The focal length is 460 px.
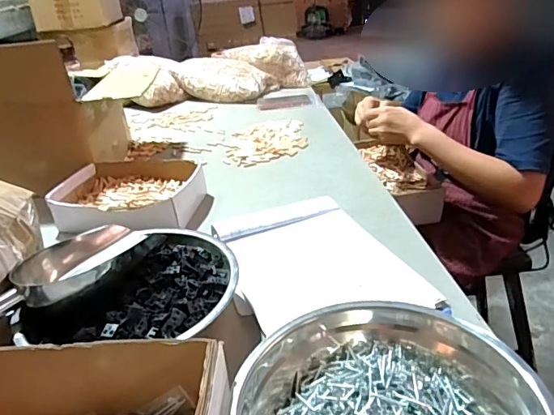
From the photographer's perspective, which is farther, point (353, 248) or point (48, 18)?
point (48, 18)

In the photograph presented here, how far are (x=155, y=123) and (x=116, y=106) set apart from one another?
26.7 cm

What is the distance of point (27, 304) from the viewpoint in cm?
49.4

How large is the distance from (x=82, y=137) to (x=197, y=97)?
650 mm

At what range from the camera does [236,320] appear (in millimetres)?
569

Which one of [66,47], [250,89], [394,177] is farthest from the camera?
[250,89]

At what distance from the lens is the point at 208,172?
0.977 metres

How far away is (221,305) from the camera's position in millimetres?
494

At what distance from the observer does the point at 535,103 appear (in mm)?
826

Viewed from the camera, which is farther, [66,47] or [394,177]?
[66,47]

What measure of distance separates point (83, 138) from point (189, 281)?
48.9cm

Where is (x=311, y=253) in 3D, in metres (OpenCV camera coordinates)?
(0.051, 0.067, 0.678)

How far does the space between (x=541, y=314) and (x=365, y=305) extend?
1389mm

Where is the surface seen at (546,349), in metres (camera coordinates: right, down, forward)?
(0.894, 0.472, 1.526)

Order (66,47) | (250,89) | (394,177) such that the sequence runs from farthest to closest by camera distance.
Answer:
1. (250,89)
2. (66,47)
3. (394,177)

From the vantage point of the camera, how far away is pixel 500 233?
100.4 cm

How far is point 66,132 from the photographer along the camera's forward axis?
85.8 centimetres

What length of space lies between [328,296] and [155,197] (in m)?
0.396

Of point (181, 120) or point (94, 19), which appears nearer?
point (181, 120)

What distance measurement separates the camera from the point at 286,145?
1064 millimetres

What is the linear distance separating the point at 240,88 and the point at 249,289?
0.923 meters

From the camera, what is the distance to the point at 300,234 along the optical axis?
0.715 metres

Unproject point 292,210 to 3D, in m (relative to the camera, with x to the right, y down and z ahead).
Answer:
(0.027, 0.005, 0.772)
